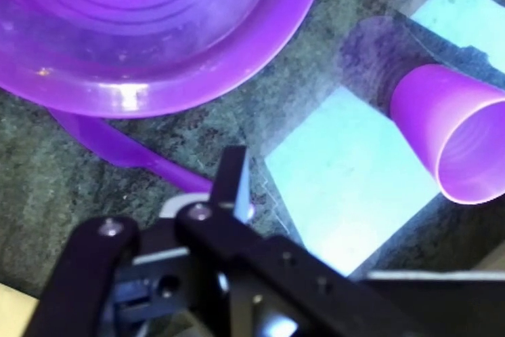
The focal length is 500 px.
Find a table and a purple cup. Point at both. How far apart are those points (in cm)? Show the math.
Table: pixel (19, 166), depth ≈ 31.1 cm
Purple cup: pixel (425, 105), depth ≈ 32.2 cm
Offset across the image ≈ 26.0 cm
Depth offset = 32.2 − 31.1 = 1.1 cm
Distance = √(offset across the image² + depth offset²) = √(26.0² + 1.1²) = 26.0 cm
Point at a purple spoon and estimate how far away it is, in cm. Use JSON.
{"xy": [127, 148], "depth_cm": 32.4}
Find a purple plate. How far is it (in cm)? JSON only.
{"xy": [120, 3], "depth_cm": 23.9}
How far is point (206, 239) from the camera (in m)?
0.10
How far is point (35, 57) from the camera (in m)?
0.23
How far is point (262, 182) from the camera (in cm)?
37.2
